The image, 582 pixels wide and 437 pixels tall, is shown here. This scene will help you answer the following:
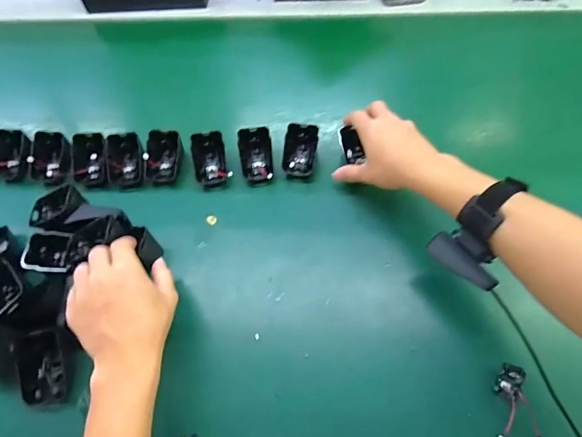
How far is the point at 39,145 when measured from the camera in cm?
54.3

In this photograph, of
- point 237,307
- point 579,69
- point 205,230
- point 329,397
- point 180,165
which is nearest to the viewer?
point 329,397

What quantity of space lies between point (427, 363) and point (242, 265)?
225mm

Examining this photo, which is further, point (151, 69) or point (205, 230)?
point (151, 69)

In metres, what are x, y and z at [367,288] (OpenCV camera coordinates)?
(0.085, 0.078, 0.424)

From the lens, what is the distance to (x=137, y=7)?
71.1cm

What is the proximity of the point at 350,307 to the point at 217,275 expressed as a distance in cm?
15.6

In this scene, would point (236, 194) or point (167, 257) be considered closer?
point (167, 257)

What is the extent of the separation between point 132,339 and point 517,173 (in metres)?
1.09

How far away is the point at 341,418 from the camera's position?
371mm

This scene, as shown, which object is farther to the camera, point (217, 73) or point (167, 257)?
point (217, 73)

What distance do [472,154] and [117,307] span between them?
1.02 meters

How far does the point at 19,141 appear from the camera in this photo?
1.799 ft

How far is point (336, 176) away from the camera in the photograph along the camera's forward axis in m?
0.49

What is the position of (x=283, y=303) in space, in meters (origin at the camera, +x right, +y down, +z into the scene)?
(-0.008, 0.093, 0.425)

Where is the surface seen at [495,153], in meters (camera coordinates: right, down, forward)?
(0.570, -0.181, 1.057)

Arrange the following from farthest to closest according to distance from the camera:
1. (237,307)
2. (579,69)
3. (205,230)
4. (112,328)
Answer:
1. (579,69)
2. (205,230)
3. (237,307)
4. (112,328)

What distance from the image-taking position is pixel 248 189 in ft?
1.72

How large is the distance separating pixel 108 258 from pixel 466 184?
33.7 cm

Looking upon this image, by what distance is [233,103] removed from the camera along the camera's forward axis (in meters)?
1.02

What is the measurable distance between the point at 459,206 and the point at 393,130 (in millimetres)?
121

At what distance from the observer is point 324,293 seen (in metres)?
0.43

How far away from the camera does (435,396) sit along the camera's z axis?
14.52 inches
